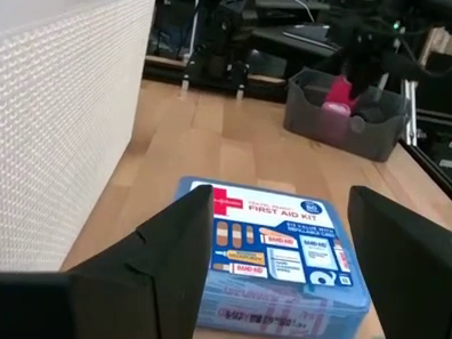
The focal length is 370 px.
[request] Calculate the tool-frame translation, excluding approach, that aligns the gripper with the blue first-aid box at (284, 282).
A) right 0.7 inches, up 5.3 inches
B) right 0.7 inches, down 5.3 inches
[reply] B
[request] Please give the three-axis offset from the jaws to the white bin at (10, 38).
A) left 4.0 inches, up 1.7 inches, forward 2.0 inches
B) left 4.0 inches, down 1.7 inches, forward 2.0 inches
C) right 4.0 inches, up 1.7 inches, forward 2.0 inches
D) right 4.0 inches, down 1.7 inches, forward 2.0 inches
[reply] A
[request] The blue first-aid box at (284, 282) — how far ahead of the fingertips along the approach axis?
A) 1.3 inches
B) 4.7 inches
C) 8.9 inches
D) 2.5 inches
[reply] B
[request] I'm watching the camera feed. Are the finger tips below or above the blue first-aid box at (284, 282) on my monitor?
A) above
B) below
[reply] A
